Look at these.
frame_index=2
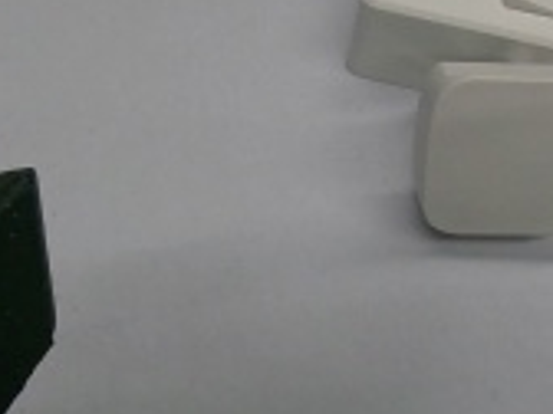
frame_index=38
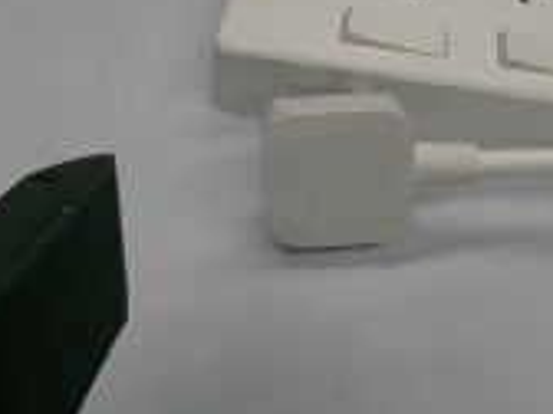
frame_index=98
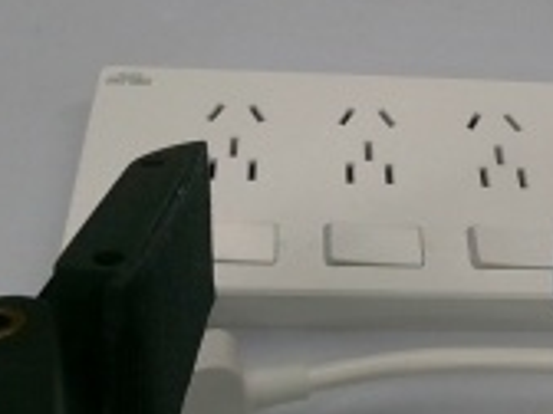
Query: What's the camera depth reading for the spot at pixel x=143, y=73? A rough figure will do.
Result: 25 centimetres
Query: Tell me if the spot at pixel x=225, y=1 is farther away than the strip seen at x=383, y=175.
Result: yes
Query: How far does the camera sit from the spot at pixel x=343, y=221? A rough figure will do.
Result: 22 centimetres
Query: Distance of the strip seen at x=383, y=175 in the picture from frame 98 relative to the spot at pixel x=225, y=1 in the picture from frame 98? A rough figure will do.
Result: 12 centimetres
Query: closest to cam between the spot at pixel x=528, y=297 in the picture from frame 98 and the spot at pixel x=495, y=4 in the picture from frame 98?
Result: the spot at pixel x=528, y=297 in the picture from frame 98
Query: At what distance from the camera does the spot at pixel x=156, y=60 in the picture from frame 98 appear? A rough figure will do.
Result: 29 centimetres
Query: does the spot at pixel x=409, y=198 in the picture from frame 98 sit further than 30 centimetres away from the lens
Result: no
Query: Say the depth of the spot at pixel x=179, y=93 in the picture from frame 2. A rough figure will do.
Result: 19 centimetres
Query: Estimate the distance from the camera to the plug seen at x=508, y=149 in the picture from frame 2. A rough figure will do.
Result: 15 centimetres
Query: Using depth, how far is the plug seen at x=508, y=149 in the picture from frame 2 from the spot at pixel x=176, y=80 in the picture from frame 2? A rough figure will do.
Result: 9 centimetres
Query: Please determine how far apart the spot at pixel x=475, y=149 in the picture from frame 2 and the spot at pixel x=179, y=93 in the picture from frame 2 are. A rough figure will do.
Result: 8 centimetres
